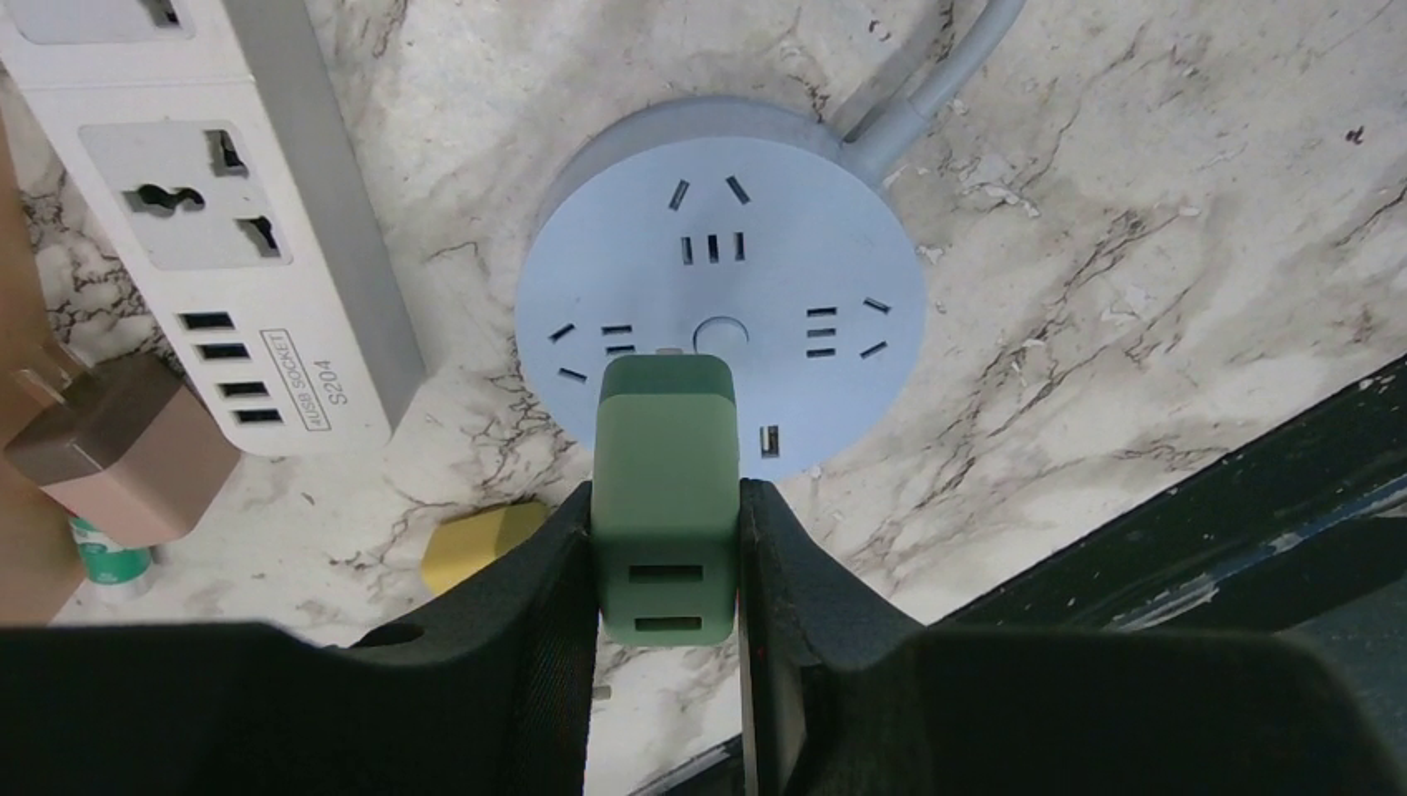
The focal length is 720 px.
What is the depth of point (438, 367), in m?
0.228
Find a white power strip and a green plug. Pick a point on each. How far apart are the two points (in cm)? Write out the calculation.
White power strip: pixel (178, 90), depth ≈ 14.6 cm
Green plug: pixel (666, 415), depth ≈ 13.4 cm
Difference across the image ≈ 12.1 cm
Depth difference = 14.6 - 13.4 = 1.2 cm
Straight-line distance = √(difference across the image² + depth difference²) = √(12.1² + 1.2²) = 12.2 cm
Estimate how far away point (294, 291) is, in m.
0.176
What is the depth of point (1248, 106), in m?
0.185
